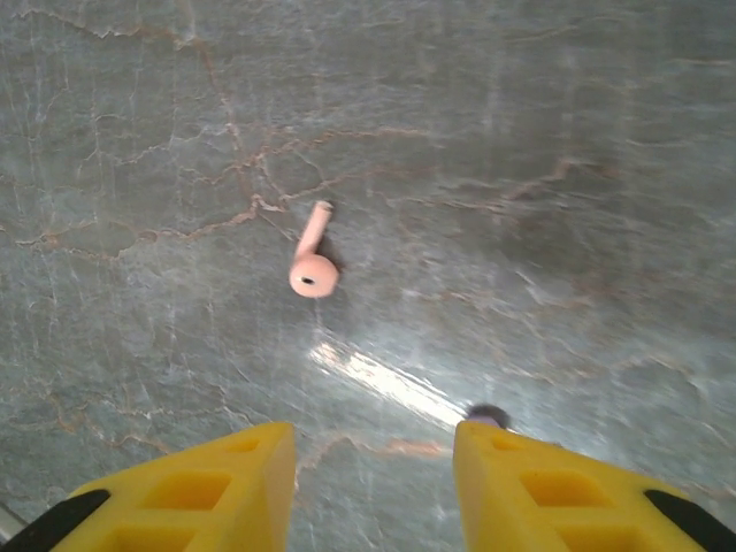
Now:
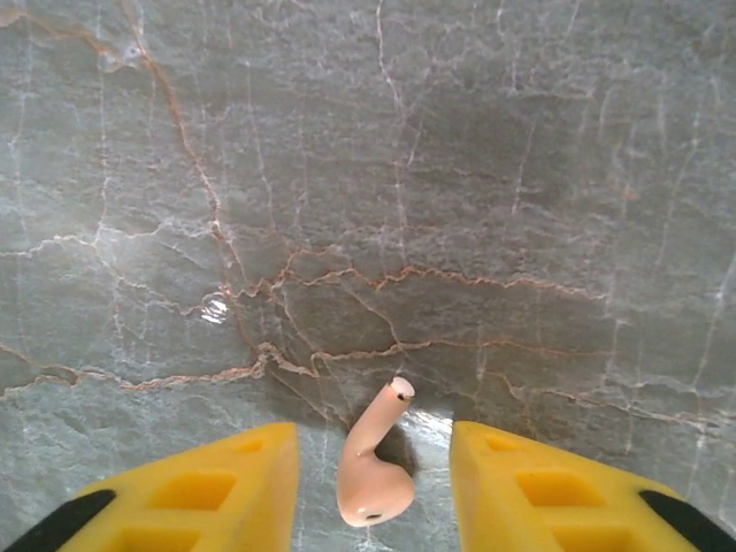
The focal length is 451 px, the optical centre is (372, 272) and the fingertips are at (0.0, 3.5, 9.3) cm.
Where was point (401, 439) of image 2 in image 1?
[330, 246]
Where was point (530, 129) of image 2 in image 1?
[377, 43]
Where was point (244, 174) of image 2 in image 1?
[242, 94]
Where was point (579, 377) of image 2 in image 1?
[421, 187]
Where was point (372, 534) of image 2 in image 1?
[320, 321]
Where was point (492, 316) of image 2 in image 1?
[371, 155]
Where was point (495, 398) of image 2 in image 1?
[379, 208]
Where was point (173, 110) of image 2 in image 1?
[207, 65]
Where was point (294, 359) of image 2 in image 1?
[271, 202]
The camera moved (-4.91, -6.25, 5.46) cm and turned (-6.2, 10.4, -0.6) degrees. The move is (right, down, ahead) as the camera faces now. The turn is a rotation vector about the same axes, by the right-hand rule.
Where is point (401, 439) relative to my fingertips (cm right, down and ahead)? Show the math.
Same point in image 1: (330, 246)
Lens distortion: small
Without the rotation = (330, 246) rotated by (6.2, -10.4, 0.6) degrees = (244, 194)
Parallax in y = 194 − 439 = -245 px
Pixels from centre = 194 − 272 = -78 px
Depth = (focal length × move down − pixels from centre × move ahead) / parallax = (451 × (-6.25) − (-78) × 5.46) / (-245) = (-2818.75 − (-425.88)) / (-245) = -2392.87 / (-245) = 9.8 cm
Right of the camera = (x − centre x) × depth / focal length = (401 − 372) × 9.8 / 451 = 0.6 cm
Down from the camera = (y − centre y) × depth / focal length = (439 − 272) × 9.8 / 451 = 3.6 cm
From the fingertips = (right, down, depth) − fingertips = (0.6, 3.6, 9.8) − (0.0, 3.5, 9.3) = (0.6, 0.1, 0.5) cm
Would closing now pinch that exact spot? yes
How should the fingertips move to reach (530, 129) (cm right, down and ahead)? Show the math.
Same point in image 1: (377, 43)
Lens distortion: small
Without the rotation = (377, 43) rotated by (6.2, -10.4, 0.6) degrees = (295, -27)
Parallax in x = 295 − 530 = -235 px
Pixels from centre = 295 − 372 = -77 px
Depth = (focal length × move right − pixels from centre × move ahead) / parallax = (451 × (-4.91) − (-77) × 5.46) / (-235) = (-2214.41 − (-420.42)) / (-235) = -1793.99 / (-235) = 7.6 cm
Right of the camera = (x − centre x) × depth / focal length = (530 − 372) × 7.6 / 451 = 2.7 cm
Down from the camera = (y − centre y) × depth / focal length = (129 − 272) × 7.6 / 451 = -2.4 cm
From the fingertips = (right, down, depth) − fingertips = (2.7, -2.4, 7.6) − (0.0, 3.5, 9.3) = (2.7, -5.9, -1.7) cm
Would closing now pinch that exact spot? no
